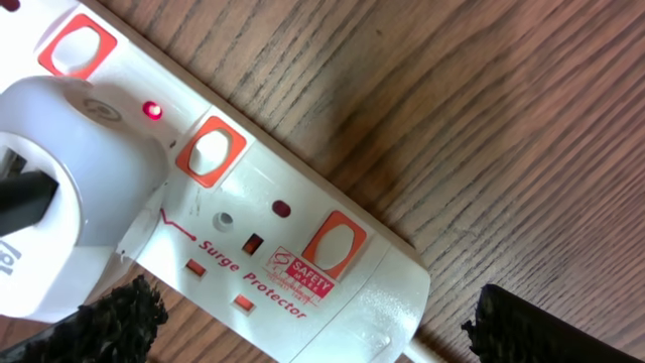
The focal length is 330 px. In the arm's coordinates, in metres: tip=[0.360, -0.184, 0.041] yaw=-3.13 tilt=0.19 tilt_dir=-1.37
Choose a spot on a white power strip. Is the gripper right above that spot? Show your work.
White power strip: pixel (265, 246)
Going straight down, the gripper lands at: (321, 261)
Offset right in the image ≈ -0.020 m
Offset up in the image ≈ 0.004 m
Image right, in the arm's axes = (cos(yaw), sin(yaw)) = (cos(-3.13), sin(-3.13)) = (-1.000, -0.012)
Image up, in the arm's axes = (-sin(yaw), cos(yaw)) = (0.012, -1.000)
Move = offset right * image right + offset up * image up = -0.020 * (-1.000, -0.012) + 0.004 * (0.012, -1.000) = (0.020, -0.004) m
Target = tip + move = (0.360, -0.184) + (0.020, -0.004) = (0.380, -0.188) m
Distance to move = sqrt(0.020^2 + (-0.004)^2) = 0.02040 m
Lined up (within 0.02 m)? 0.02040 >= 0.02, so no
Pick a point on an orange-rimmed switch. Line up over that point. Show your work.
Orange-rimmed switch: pixel (337, 242)
Going straight down, the gripper lands at: (321, 261)
Offset right in the image ≈ 0.005 m
Offset up in the image ≈ 0.006 m
Image right, in the arm's axes = (cos(yaw), sin(yaw)) = (cos(-3.13), sin(-3.13)) = (-1.000, -0.012)
Image up, in the arm's axes = (-sin(yaw), cos(yaw)) = (0.012, -1.000)
Move = offset right * image right + offset up * image up = 0.005 * (-1.000, -0.012) + 0.006 * (0.012, -1.000) = (-0.005, -0.006) m
Target = tip + move = (0.360, -0.184) + (-0.005, -0.006) = (0.355, -0.190) m
Distance to move = sqrt((-0.005)^2 + (-0.006)^2) = 0.008 m
Lined up before the move (within 0.02 m)? 0.008 < 0.02, so yes
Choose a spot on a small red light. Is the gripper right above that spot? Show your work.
Small red light: pixel (153, 111)
Going straight down, the gripper lands at: (321, 261)
Offset right in the image ≈ -0.057 m
Offset up in the image ≈ 0.052 m
Image right, in the arm's axes = (cos(yaw), sin(yaw)) = (cos(-3.13), sin(-3.13)) = (-1.000, -0.012)
Image up, in the arm's axes = (-sin(yaw), cos(yaw)) = (0.012, -1.000)
Move = offset right * image right + offset up * image up = -0.057 * (-1.000, -0.012) + 0.052 * (0.012, -1.000) = (0.058, -0.051) m
Target = tip + move = (0.360, -0.184) + (0.058, -0.051) = (0.418, -0.235) m
Distance to move = sqrt(0.058^2 + (-0.051)^2) = 0.077 m
Lined up (within 0.02 m)? 0.077 >= 0.02, so no
